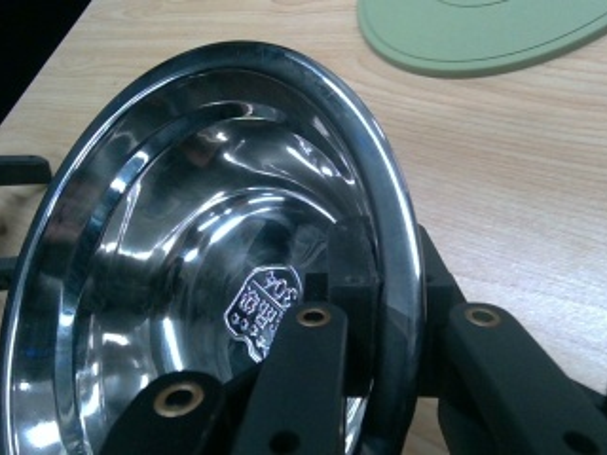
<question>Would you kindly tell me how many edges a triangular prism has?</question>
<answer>Nine edges</answer>
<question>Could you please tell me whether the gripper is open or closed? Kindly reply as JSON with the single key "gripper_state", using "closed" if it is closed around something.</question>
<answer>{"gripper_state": "closed"}</answer>
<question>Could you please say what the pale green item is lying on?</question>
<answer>The pale green item is lying on a light wood-grain surface.</answer>
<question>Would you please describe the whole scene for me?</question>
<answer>A black gripper is grasping the rim of a shiny metal bowl, which is tilted and has a stamped mark on its inside. Below is a light wood-grain surface, with a flat, pale green mat with rounded edges partly visible at the top right.</answer>
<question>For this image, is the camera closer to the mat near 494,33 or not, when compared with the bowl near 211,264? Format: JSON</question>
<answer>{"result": false}</answer>
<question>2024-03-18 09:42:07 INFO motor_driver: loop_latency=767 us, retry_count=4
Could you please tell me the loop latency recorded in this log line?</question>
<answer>767 us</answer>
